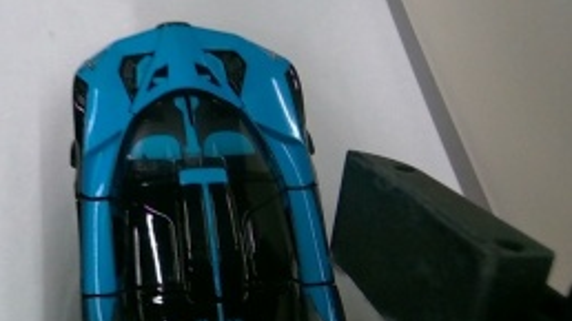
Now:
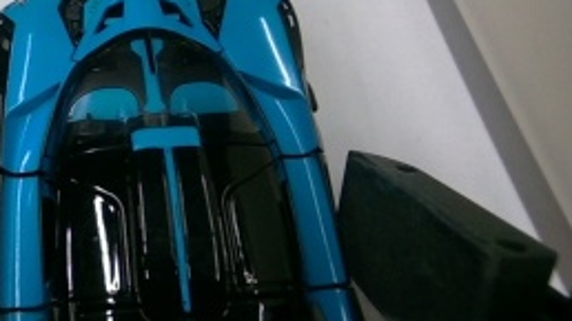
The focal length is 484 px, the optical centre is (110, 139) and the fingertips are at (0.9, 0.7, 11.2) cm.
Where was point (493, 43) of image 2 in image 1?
[458, 96]
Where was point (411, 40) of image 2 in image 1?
[393, 92]
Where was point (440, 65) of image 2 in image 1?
[415, 112]
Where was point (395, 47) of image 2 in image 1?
[380, 98]
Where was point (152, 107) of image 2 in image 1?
[191, 150]
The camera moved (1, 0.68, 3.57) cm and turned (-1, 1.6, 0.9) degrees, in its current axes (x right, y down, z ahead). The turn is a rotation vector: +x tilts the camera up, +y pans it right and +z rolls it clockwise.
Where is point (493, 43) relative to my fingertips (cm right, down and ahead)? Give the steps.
In image 1: (458, 96)
Lens distortion: small
With the camera's turn undone = (458, 96) rotated by (1, -1.6, -0.9) degrees = (438, 83)
Parallax in x = 438 - 493 = -55 px
Pixels from centre = 438 - 110 = 328 px
Depth = (focal length * move right - pixels from centre * move ahead) / parallax = (484 * 1 - 328 * 3.57) / (-55) = (484 - 1170.96) / (-55) = -686.96 / (-55) = 12.5 cm
Right of the camera = (x - centre x) * depth / focal length = (493 - 110) * 12.5 / 484 = 9.9 cm
Down from the camera = (y - centre y) * depth / focal length = (43 - 139) * 12.5 / 484 = -2.5 cm
From the fingertips = (right, down, depth) - fingertips = (9.9, -2.5, 12.5) - (0.9, 0.7, 11.2) = (9.0, -3.2, 1.3) cm
Would closing now pinch that exact spot? no
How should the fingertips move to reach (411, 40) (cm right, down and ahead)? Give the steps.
In image 1: (393, 92)
Lens distortion: small
With the camera's turn undone = (393, 92) rotated by (1, -1.6, -0.9) degrees = (375, 80)
Parallax in y = 80 - 40 = 40 px
Pixels from centre = 80 - 139 = -59 px
Depth = (focal length * move down - pixels from centre * move ahead) / parallax = (484 * 0.68 - (-59) * 3.57) / 40 = (329.12 - (-210.63)) / 40 = 539.75 / 40 = 13.5 cm
Right of the camera = (x - centre x) * depth / focal length = (411 - 110) * 13.5 / 484 = 8.4 cm
Down from the camera = (y - centre y) * depth / focal length = (40 - 139) * 13.5 / 484 = -2.8 cm
From the fingertips = (right, down, depth) - fingertips = (8.4, -2.8, 13.5) - (0.9, 0.7, 11.2) = (7.5, -3.5, 2.3) cm
Would closing now pinch that exact spot? no
